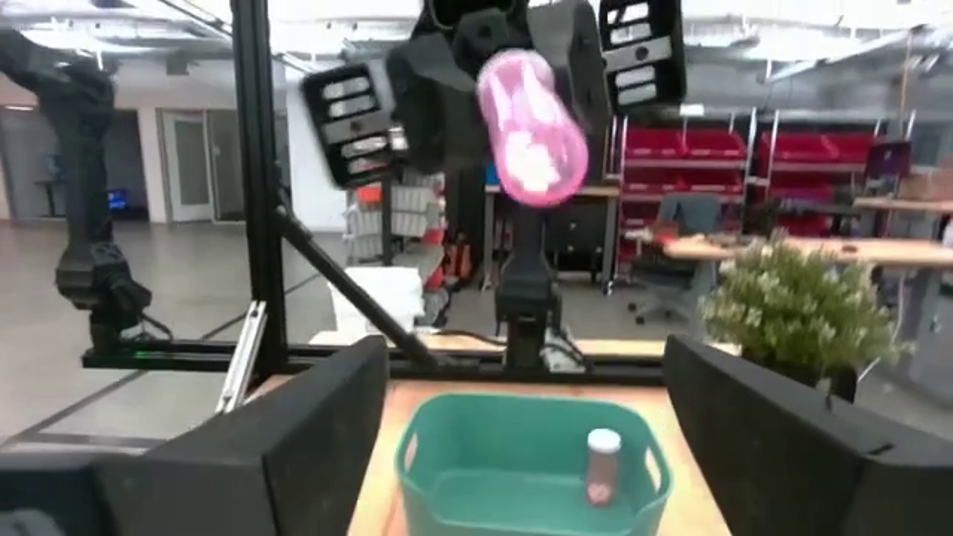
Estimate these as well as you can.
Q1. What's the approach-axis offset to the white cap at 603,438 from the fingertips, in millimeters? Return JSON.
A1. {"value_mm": 243}

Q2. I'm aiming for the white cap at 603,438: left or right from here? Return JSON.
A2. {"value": "right"}

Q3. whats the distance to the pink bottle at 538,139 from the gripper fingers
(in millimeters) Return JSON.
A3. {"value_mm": 61}

